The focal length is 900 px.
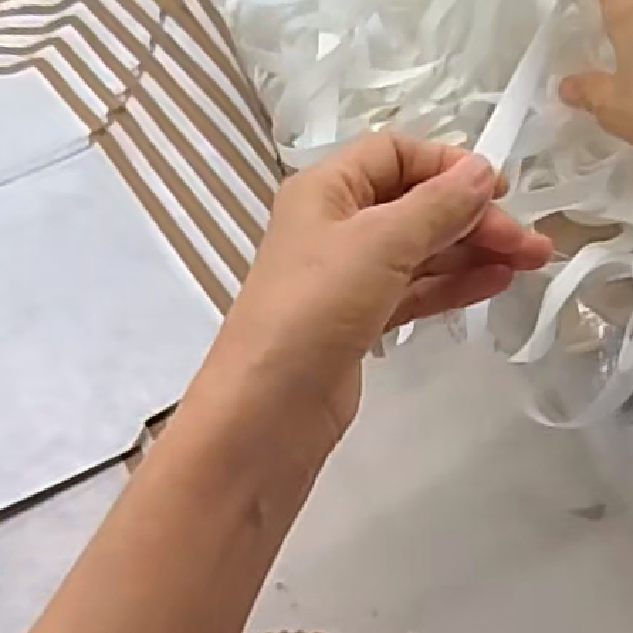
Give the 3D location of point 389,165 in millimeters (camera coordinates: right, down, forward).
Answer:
(26, -53, 318)

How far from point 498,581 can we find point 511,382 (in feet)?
0.335

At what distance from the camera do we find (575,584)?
395mm

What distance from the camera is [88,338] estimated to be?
478 mm

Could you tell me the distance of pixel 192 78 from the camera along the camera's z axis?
1.904 ft

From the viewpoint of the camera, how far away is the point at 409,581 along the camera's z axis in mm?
402

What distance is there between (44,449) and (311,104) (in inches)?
8.49

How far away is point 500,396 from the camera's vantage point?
44.9 cm

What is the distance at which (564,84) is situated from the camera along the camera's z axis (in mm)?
462

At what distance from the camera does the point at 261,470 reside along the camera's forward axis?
10.18 inches

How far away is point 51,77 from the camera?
590 mm

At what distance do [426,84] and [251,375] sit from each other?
28.3 cm

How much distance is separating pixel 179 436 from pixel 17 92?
1.308 ft

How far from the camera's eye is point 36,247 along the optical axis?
50.5 centimetres

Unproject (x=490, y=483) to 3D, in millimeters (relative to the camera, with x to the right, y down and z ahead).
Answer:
(83, 79, 424)

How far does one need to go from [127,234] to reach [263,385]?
0.914 feet

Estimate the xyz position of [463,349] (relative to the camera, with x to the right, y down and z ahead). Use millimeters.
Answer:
(77, 17, 465)
